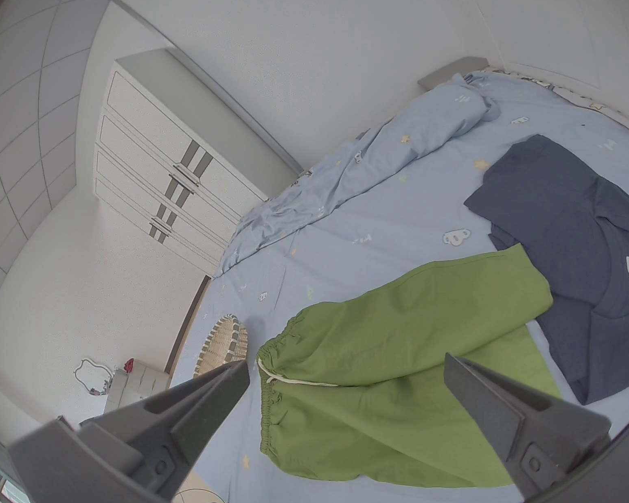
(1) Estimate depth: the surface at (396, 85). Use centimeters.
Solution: Maybe 113.3 cm.
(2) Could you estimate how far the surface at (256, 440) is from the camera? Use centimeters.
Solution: 35.9 cm, roughly.
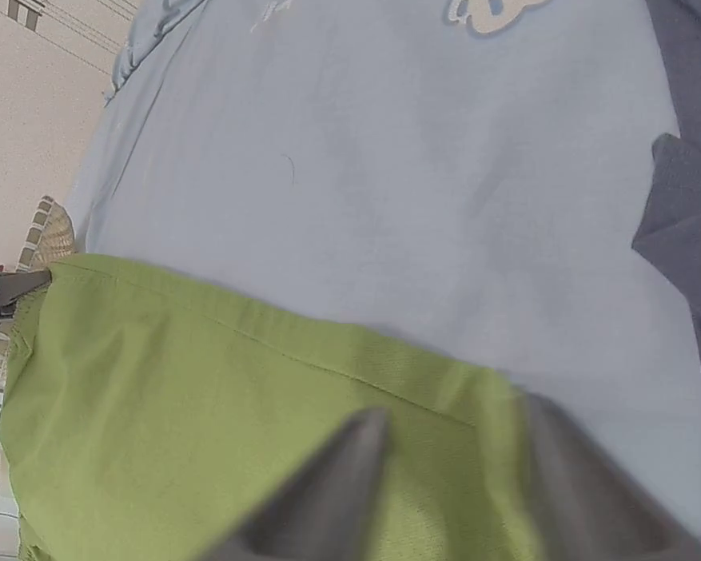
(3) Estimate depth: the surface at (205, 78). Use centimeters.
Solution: Maybe 35.2 cm.
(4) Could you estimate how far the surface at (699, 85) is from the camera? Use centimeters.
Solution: 6.6 cm, roughly.
